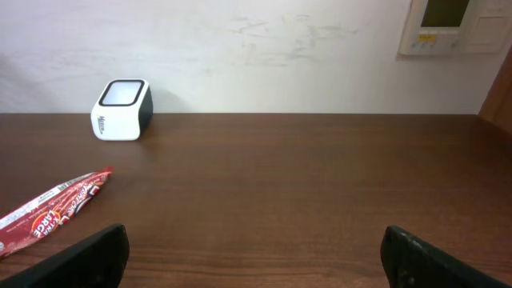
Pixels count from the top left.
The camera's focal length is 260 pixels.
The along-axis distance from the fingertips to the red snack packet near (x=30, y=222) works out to 6.1 in.
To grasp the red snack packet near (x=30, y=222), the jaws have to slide left.
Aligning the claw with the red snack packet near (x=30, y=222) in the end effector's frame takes 10.1 in left and 5.3 in down.
